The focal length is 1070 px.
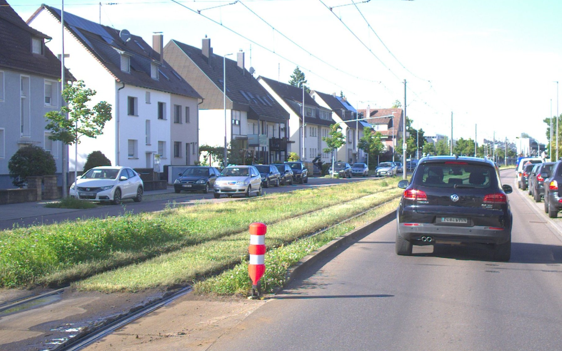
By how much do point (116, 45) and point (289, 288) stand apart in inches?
2362

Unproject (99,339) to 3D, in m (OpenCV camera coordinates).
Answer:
(-1.54, 1.39, 9.08)

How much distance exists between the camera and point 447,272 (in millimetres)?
15390

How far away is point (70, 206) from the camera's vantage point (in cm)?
3745

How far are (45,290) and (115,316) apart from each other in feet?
7.06

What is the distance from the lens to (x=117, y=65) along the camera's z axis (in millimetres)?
69195

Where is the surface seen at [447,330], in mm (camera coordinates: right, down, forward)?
(1553, 1437, 9978)

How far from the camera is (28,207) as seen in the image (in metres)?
37.3

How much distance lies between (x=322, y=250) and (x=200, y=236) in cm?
332

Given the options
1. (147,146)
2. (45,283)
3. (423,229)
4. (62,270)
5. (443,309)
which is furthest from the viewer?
(147,146)

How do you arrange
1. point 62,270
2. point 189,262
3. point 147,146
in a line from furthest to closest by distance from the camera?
point 147,146
point 189,262
point 62,270

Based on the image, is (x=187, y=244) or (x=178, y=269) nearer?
(x=178, y=269)

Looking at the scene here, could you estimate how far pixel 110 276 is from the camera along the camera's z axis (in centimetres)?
1332

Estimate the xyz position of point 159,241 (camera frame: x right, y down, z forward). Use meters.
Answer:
(-1.99, 1.07, 17.48)

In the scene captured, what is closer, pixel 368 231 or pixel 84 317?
pixel 84 317

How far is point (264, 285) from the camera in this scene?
38.4 ft

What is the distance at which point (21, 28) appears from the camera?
57.8 m

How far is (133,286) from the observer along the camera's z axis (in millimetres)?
12153

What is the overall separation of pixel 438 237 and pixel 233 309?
5965 mm

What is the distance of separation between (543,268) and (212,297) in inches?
274

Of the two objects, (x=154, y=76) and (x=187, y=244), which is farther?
(x=154, y=76)

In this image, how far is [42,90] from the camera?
56.1 m

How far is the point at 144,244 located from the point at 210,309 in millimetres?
5873
